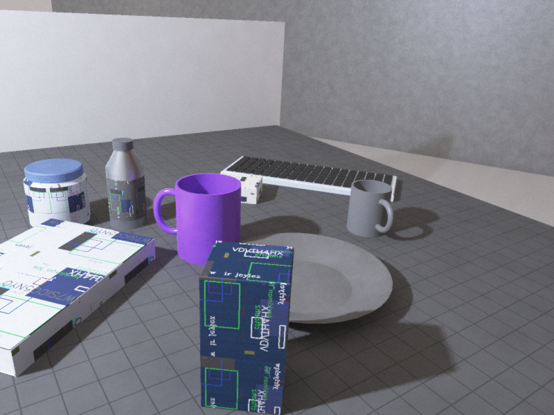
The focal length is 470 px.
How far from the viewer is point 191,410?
1.365ft

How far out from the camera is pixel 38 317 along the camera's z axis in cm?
47.6

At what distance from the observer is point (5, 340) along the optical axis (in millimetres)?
441

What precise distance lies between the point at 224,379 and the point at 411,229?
1.611ft

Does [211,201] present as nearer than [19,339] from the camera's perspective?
No

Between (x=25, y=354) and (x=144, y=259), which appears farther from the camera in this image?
(x=144, y=259)

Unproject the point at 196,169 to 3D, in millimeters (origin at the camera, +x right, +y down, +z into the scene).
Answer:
(-178, -83, 1042)

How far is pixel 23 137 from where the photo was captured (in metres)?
1.104

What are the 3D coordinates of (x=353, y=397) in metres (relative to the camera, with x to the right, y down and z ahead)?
(0.071, 0.177, 0.440)

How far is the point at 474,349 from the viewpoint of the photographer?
1.684ft

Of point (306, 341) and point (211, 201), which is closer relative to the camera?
point (306, 341)

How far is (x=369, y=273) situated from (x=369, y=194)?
157 millimetres

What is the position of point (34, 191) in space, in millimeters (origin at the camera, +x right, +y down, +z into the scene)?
(-355, -24, 694)

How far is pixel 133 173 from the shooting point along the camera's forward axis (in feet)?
2.354

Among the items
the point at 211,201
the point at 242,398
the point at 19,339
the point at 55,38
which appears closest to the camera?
the point at 242,398

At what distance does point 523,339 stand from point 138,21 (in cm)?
107.0

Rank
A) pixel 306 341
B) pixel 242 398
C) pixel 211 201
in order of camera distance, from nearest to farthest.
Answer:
pixel 242 398
pixel 306 341
pixel 211 201

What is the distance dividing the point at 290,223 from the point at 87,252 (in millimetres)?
329

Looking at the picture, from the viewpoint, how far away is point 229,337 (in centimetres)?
38.9

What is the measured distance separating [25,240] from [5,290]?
0.126 metres

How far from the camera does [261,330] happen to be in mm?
384

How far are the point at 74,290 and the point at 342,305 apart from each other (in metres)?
0.309

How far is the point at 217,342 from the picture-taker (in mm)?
392
